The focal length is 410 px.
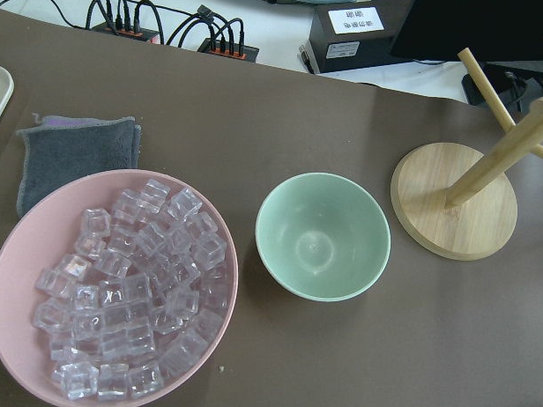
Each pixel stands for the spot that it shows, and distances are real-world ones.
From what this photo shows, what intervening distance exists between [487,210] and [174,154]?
1.239ft

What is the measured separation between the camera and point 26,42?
1.779ft

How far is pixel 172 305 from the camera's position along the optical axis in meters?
0.367

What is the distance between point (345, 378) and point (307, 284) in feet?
0.325

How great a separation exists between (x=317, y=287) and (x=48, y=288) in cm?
25.4

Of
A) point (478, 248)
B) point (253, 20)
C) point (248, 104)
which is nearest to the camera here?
point (478, 248)

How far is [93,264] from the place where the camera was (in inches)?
15.47

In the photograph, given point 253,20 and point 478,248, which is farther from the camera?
point 253,20

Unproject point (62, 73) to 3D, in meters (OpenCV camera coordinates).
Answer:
(-0.271, -0.169, 0.527)

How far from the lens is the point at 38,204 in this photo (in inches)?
13.94

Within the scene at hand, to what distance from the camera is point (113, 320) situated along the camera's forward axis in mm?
368

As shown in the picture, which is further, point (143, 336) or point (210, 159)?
point (210, 159)

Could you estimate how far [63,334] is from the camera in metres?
0.359

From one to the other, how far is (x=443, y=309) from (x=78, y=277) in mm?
375

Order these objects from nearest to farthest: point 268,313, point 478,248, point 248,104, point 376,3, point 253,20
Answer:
point 268,313 → point 478,248 → point 248,104 → point 376,3 → point 253,20

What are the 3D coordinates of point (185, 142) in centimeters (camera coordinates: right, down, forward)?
(-10.5, -7.5, 50.0)

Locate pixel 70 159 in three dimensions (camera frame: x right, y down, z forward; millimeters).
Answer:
(-232, -50, 469)

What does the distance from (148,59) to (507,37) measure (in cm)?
46.8

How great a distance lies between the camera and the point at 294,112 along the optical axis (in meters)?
0.528

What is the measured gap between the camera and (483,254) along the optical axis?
0.460 meters

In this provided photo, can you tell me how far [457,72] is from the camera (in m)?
0.709

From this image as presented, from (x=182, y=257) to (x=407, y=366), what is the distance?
251mm

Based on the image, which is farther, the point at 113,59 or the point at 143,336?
the point at 113,59
